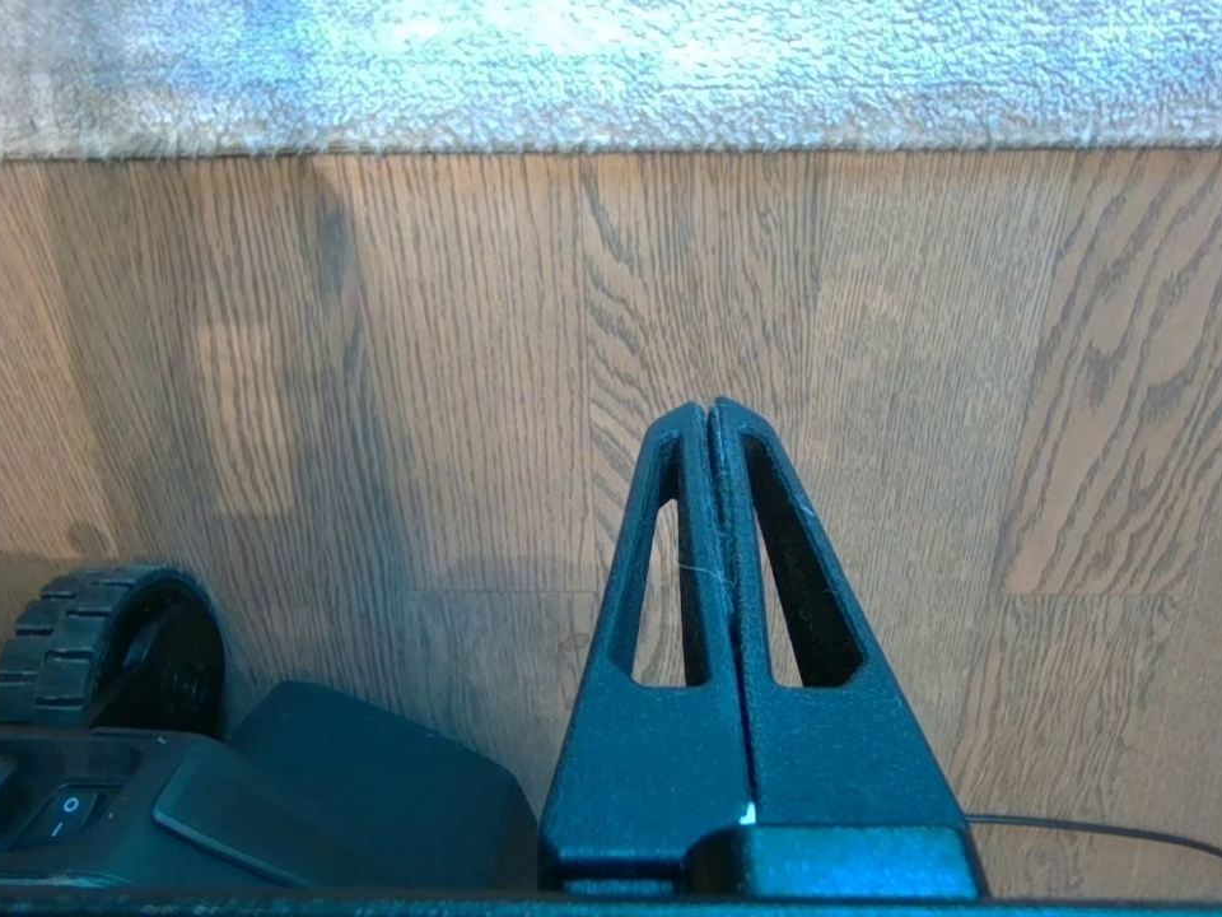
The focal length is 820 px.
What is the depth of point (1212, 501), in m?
0.49
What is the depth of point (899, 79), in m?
0.39
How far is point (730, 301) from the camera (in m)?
0.44
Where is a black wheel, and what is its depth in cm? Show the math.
Pixel: (110, 657)
Edges: (6, 642), (221, 650)
Apparent span = √((221 − 6)² + (650 − 642)²) = 215 px
Real span ≈ 12.1 cm
Depth = focal length × real span / apparent span = 820 × 12.1 / 215 = 46.1 cm
